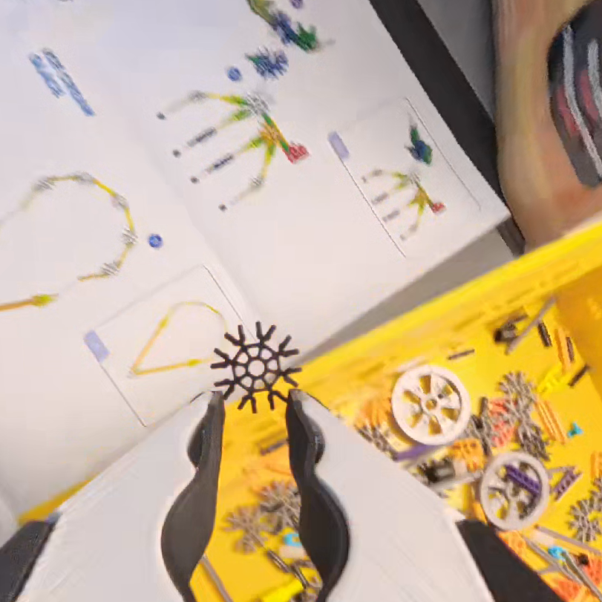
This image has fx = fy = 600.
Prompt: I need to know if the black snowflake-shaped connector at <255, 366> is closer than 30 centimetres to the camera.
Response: yes

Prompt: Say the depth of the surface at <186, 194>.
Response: 30.5 centimetres

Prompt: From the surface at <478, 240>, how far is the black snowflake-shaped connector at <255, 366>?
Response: 19.9 centimetres

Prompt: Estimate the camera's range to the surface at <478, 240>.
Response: 33.6 centimetres

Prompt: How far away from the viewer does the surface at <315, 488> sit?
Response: 9.8 centimetres

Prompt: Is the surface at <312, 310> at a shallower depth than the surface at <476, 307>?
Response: no

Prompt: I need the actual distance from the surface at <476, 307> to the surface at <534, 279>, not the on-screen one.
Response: 2.6 centimetres

